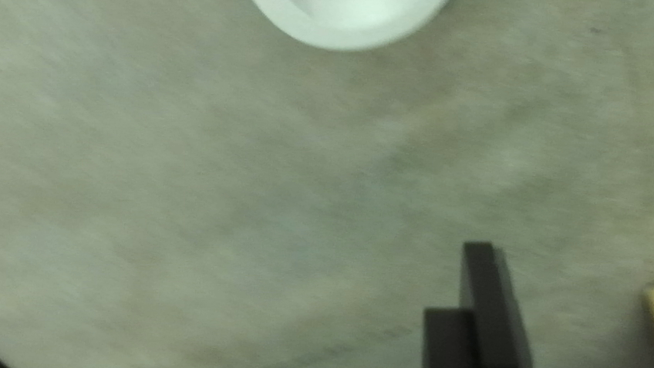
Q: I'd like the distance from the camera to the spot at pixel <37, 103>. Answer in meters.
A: From where the picture was taken, the spot at pixel <37, 103> is about 0.296 m away.
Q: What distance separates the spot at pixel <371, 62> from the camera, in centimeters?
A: The spot at pixel <371, 62> sits 29.5 cm from the camera.
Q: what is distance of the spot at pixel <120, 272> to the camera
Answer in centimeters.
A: From where the picture was taken, the spot at pixel <120, 272> is about 35.9 cm away.
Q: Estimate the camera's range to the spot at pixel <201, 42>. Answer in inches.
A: Seen from the camera, the spot at pixel <201, 42> lies at a depth of 11.2 in.
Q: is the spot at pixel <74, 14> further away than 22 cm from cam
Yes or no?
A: yes
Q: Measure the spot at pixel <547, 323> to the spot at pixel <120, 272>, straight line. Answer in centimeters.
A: The 3D distance between the spot at pixel <547, 323> and the spot at pixel <120, 272> comes to 21.1 cm.
